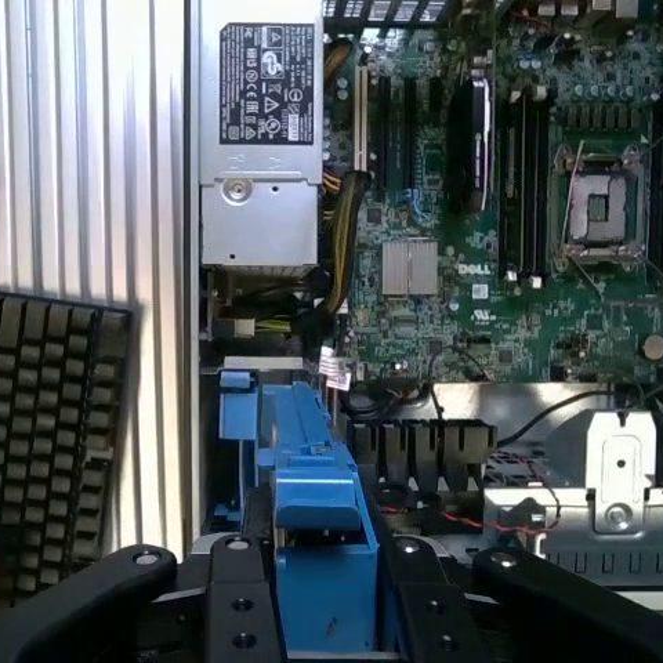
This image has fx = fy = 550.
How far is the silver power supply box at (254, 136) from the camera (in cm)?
29.8
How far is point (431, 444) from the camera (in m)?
0.377
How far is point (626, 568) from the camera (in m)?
0.377
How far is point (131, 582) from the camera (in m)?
0.096
